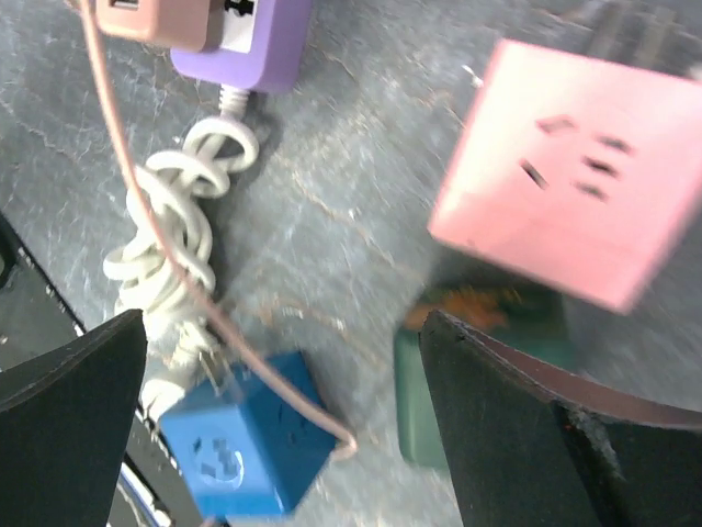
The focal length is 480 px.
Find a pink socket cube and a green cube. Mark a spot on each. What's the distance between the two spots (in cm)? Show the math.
Pink socket cube: at (589, 209), depth ≈ 12.7 cm
Green cube: at (418, 402), depth ≈ 16.9 cm
Offset across the image ≈ 7.3 cm
Depth offset = 16.9 - 12.7 = 4.2 cm
Distance = √(offset across the image² + depth offset²) = √(7.3² + 4.2²) = 8.4 cm
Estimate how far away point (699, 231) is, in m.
0.165
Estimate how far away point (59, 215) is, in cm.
31.8
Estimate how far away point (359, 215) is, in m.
0.221
